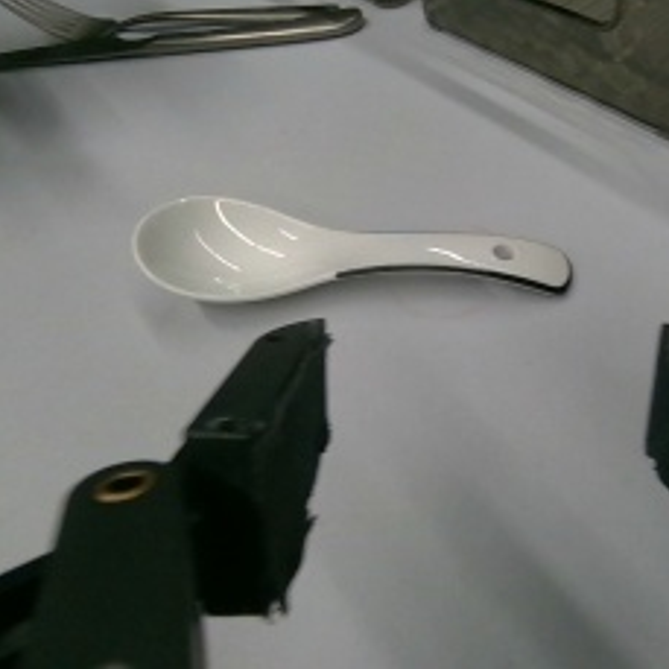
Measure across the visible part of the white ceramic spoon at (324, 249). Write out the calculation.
Actual size ≈ 13.1 cm
Edge pixels: (132, 249), (559, 249)
Size in the image = 559 - 132 = 427 px
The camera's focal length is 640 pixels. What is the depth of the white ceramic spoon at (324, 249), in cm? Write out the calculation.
Depth = focal length * actual size / size in the image = 640 * 13.1 / 427 = 19.6 cm
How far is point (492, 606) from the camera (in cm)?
13.6
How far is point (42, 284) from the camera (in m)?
0.230
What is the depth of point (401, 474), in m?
0.159
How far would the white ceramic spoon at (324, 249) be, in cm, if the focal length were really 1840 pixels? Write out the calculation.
Depth = focal length * actual size / size in the image = 1840 * 13.1 / 427 = 56.4 cm
